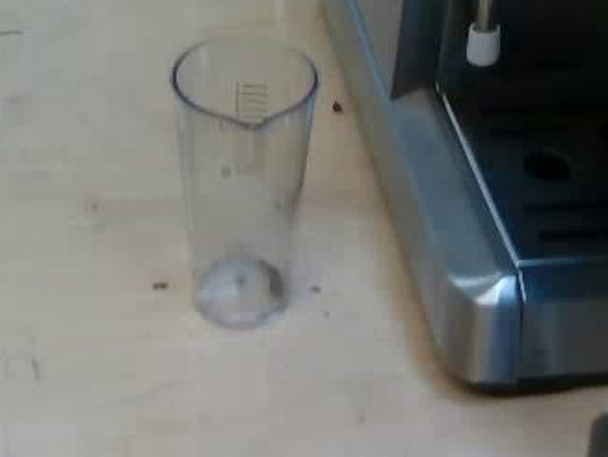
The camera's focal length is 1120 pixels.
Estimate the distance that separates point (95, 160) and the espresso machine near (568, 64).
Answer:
218 mm
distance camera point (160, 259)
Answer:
487 mm
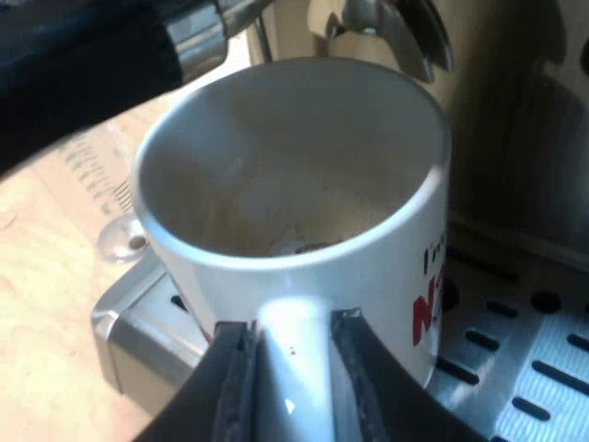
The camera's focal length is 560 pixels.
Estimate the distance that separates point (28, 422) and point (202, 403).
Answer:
232 mm
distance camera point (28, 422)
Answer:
271 mm
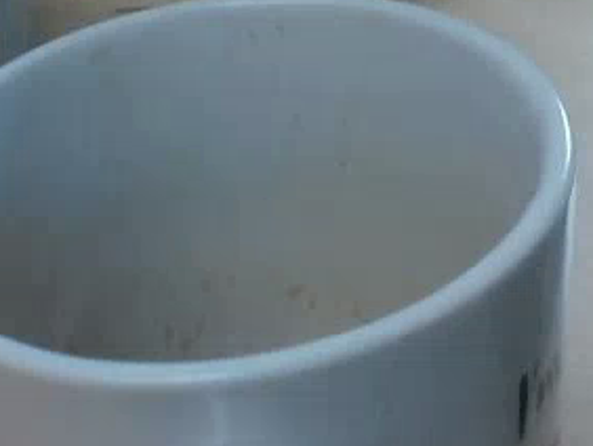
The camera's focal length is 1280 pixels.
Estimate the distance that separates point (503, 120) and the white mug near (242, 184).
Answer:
43 mm
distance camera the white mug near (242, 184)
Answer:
192 mm
